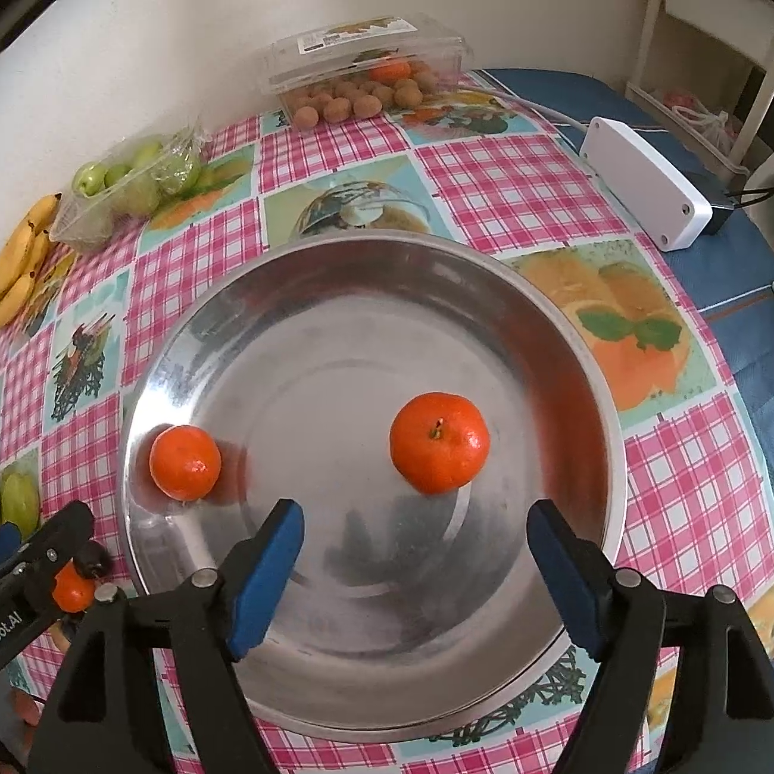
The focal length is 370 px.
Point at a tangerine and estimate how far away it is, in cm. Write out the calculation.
Location: (439, 439)
Endpoints: (391, 458), (485, 425)
Size in the image = √((485 − 391)² + (458 − 425)²) = 100 px
Real size ≈ 3.9 cm
Depth = focal length × real size ÷ size in the image = 370 × 3.9 ÷ 100 = 14.4 cm
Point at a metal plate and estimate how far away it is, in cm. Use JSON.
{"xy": [415, 616], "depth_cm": 14.5}
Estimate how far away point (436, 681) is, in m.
0.123
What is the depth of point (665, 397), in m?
0.167
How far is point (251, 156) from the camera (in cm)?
26.2
